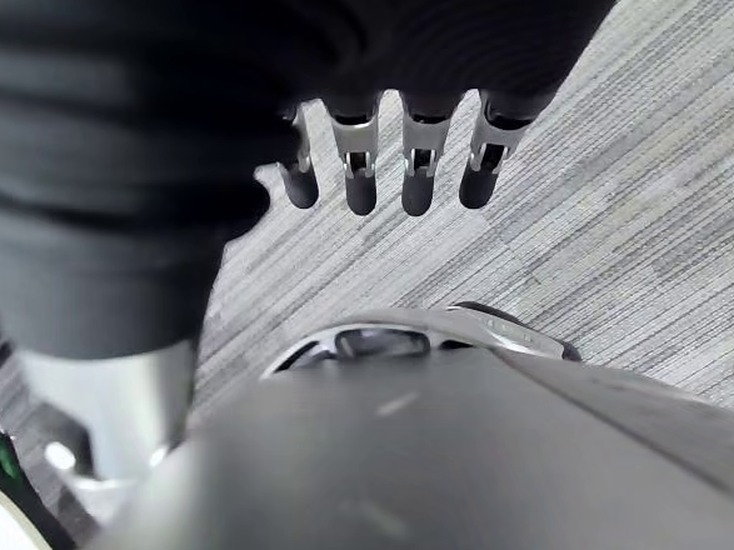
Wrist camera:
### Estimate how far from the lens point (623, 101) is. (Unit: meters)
0.549 metres

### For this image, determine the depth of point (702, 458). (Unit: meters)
0.096 metres

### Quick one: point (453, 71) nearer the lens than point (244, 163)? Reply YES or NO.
NO

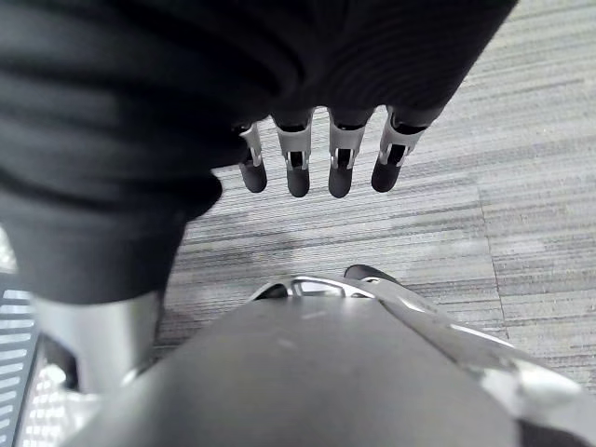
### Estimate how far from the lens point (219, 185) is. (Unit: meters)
0.073 metres

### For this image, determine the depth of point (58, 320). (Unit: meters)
0.069 metres

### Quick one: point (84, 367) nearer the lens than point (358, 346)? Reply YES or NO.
YES

